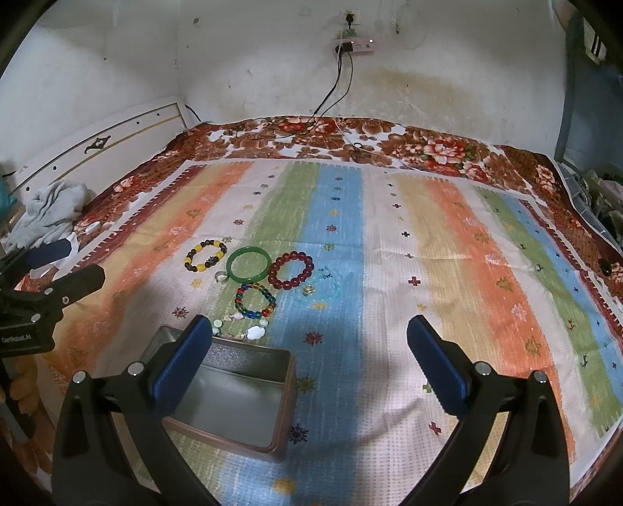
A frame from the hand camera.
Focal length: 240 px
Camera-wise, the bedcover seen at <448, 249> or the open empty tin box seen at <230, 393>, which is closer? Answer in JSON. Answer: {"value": "open empty tin box"}
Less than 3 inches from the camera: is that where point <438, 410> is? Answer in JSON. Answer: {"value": false}
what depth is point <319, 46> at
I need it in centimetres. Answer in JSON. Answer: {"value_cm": 78.5}
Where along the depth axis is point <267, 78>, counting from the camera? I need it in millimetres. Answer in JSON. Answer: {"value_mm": 934}
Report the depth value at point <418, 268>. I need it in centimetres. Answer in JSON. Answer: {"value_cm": 36.6}
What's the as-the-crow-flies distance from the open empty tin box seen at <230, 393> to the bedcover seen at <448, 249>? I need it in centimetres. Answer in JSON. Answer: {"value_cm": 42.2}
